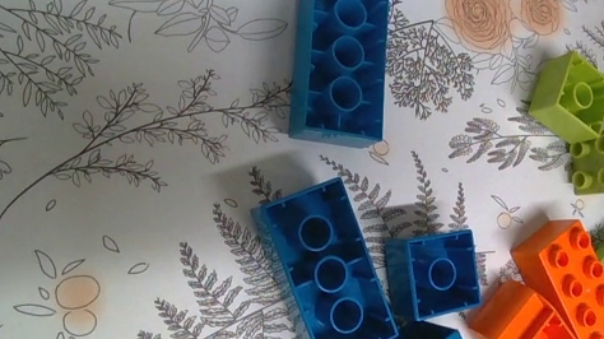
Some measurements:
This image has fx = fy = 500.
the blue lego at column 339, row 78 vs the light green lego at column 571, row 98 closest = blue lego
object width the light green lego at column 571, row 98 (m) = 0.039
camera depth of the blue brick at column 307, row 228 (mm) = 181
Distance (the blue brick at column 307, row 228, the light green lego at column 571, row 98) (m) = 0.146
